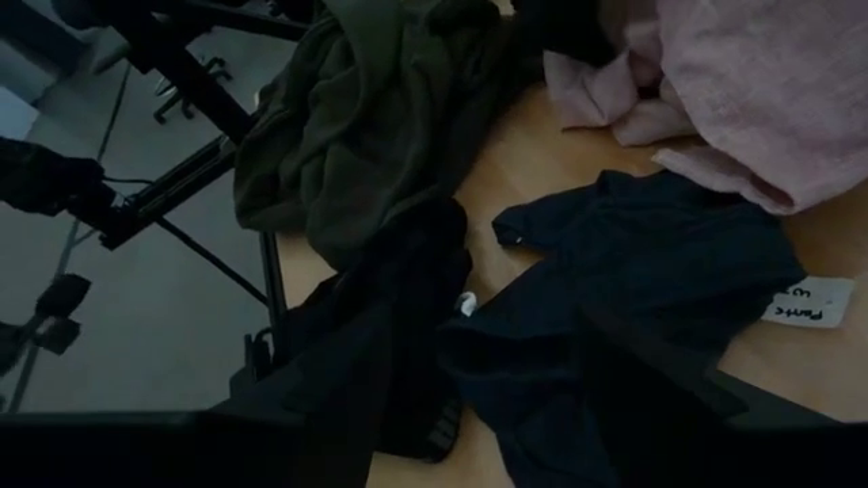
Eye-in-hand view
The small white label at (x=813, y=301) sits 24.8 cm from the gripper's fingertips.
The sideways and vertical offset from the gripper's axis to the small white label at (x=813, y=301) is 20.4 cm to the right and 6.1 cm down.
